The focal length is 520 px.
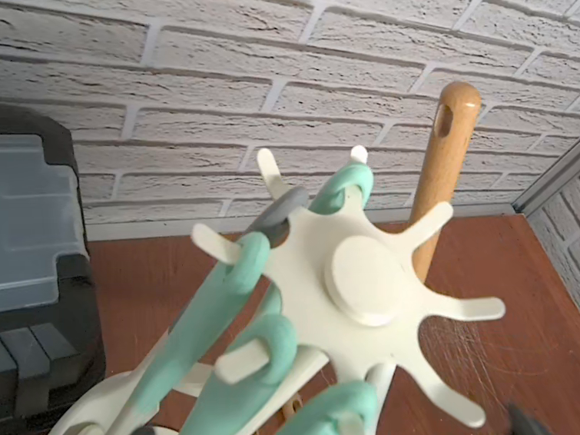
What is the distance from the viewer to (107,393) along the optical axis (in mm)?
329

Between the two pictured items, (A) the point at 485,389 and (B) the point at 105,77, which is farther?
(A) the point at 485,389

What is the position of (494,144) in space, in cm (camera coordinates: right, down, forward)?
(30.8, -10.2, 74.2)

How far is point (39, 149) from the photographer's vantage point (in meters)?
0.41

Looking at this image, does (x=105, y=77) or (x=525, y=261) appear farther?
(x=525, y=261)

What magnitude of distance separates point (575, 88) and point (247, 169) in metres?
0.47

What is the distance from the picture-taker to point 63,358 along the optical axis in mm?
358

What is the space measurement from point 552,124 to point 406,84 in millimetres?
317

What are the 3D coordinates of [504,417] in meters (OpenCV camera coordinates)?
(0.270, 0.230, 0.657)

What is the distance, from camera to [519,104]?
2.188ft

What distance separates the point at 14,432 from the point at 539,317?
0.68 metres

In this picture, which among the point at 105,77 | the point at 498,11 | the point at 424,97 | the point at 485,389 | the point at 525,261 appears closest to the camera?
the point at 105,77

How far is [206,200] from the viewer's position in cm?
64.4

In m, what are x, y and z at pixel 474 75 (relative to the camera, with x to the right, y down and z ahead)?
(0.222, -0.159, 0.586)

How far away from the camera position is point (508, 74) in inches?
23.63

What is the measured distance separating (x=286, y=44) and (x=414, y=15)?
5.15 inches

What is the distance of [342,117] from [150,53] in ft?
0.76

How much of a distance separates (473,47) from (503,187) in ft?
1.26

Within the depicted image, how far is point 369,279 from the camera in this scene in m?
0.17

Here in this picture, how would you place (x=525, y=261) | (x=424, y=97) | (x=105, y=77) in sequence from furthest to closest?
(x=525, y=261), (x=424, y=97), (x=105, y=77)

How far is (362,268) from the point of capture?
0.553 feet

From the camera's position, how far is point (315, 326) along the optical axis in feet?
0.54

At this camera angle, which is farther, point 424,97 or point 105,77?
point 424,97
